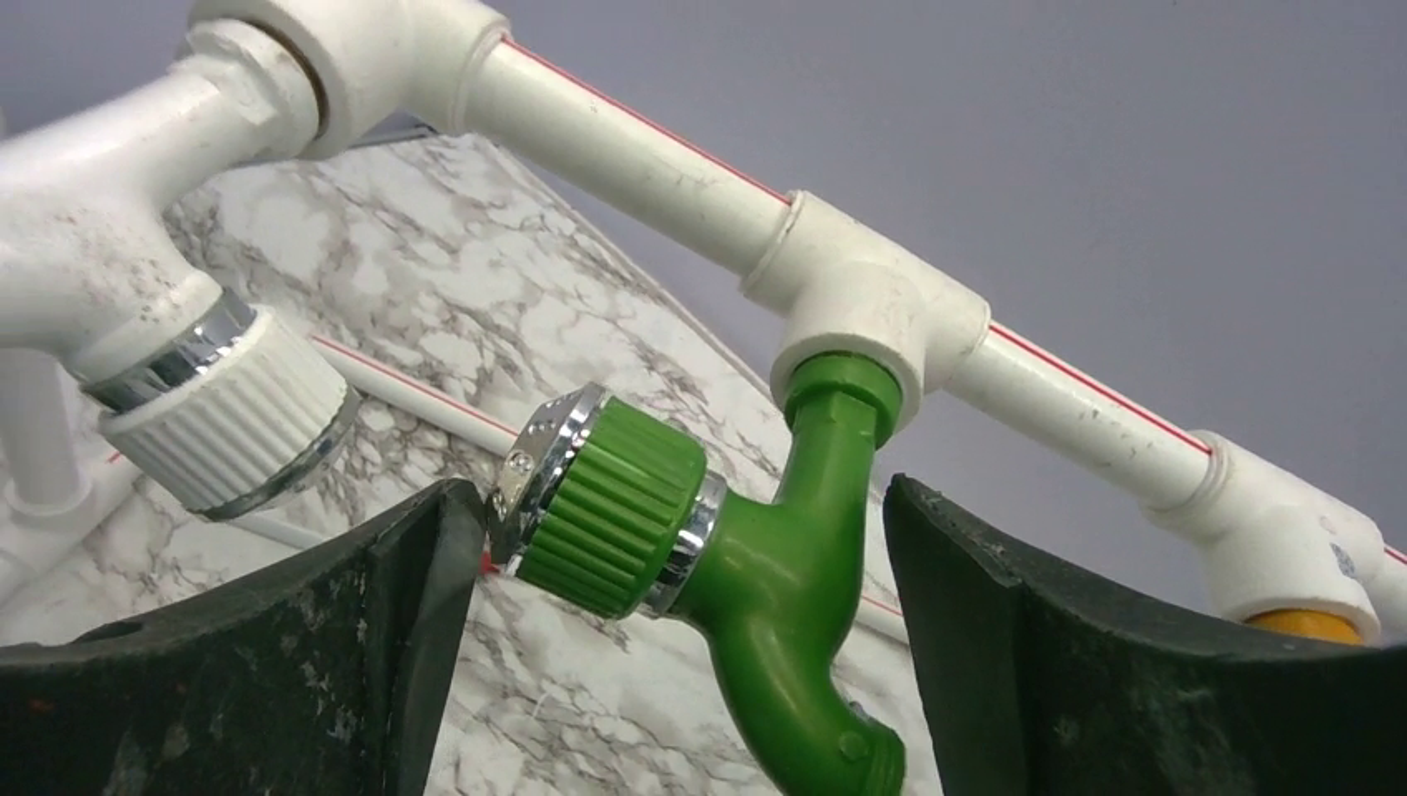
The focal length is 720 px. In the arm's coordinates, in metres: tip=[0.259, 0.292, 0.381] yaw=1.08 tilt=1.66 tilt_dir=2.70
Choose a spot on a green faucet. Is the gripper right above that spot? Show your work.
Green faucet: pixel (780, 564)
Spot straight below the gripper: below the picture
Error right in the picture ≈ 0.014 m
Error up in the picture ≈ -0.021 m (measured in the arm's xy plane; from this camera angle, the point appears above the landing spot)
Picture right, in the arm's axes = (cos(yaw), sin(yaw)) = (cos(1.08), sin(1.08)) = (0.471, 0.882)
Picture up, in the arm's axes = (-sin(yaw), cos(yaw)) = (-0.882, 0.471)
Move = error right * picture right + error up * picture up = 0.014 * (0.471, 0.882) + (-0.021) * (-0.882, 0.471) = (0.025, 0.002) m
Goal = tip + move = (0.259, 0.292) + (0.025, 0.002) = (0.284, 0.294) m
Distance to move = sqrt(0.025^2 + 0.002^2) = 0.025 m
Lined up (within 0.02 m)? 0.025 >= 0.02, so no
